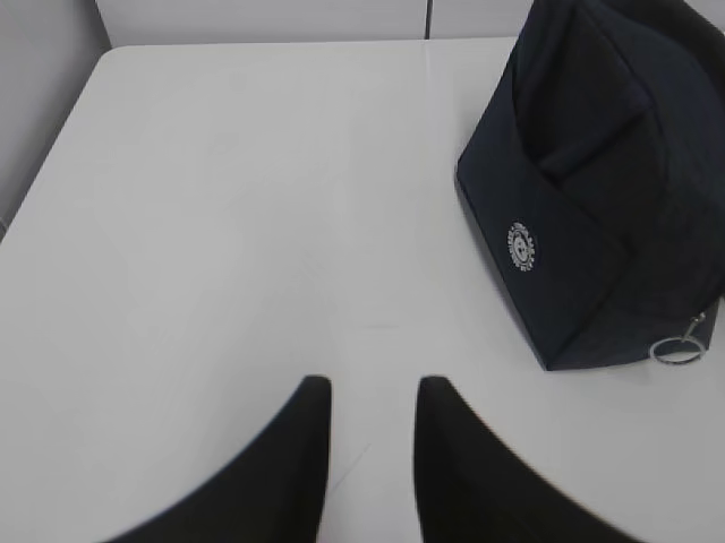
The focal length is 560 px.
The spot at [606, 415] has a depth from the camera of 14.1 in.
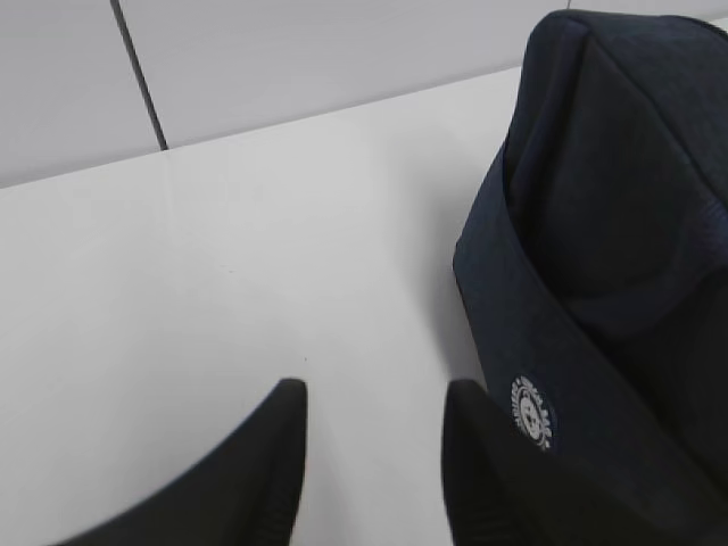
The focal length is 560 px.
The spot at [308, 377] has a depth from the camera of 13.5 in.
